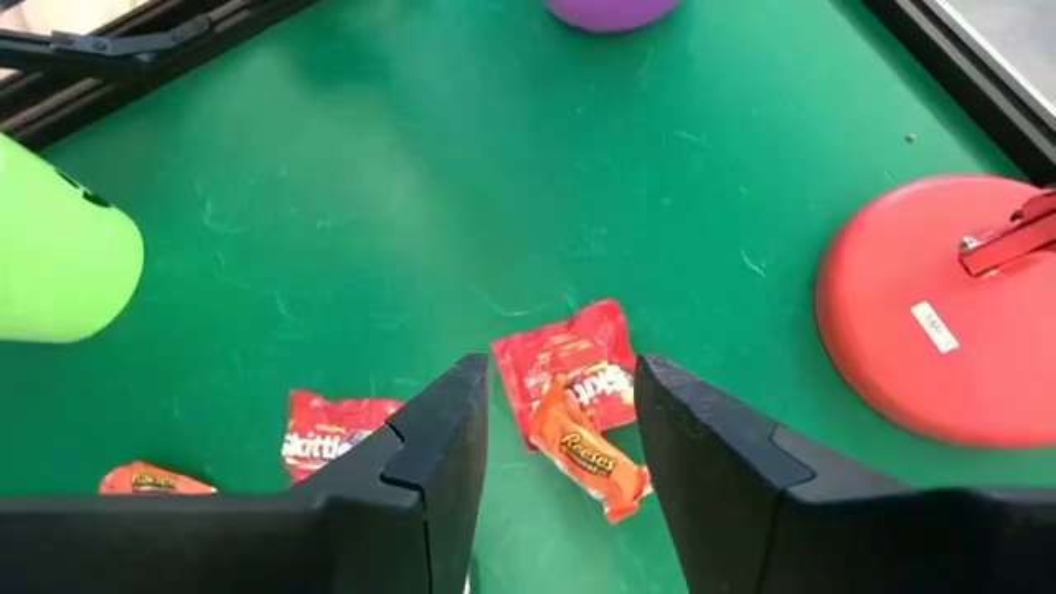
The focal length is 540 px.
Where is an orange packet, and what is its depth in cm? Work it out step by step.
Location: (566, 438)
Edges: (539, 402), (638, 508)
Size in the image = sqrt((638 - 539)^2 + (508 - 402)^2) = 145 px
Physical size ≈ 7.6 cm
Depth = focal length * physical size / size in the image = 540 * 7.6 / 145 = 28.3 cm
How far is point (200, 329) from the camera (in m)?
0.380
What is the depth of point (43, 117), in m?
0.447
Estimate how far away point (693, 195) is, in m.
0.345
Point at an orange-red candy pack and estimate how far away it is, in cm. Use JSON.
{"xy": [578, 347], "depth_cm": 32.0}
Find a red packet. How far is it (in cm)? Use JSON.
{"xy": [327, 426], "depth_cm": 33.2}
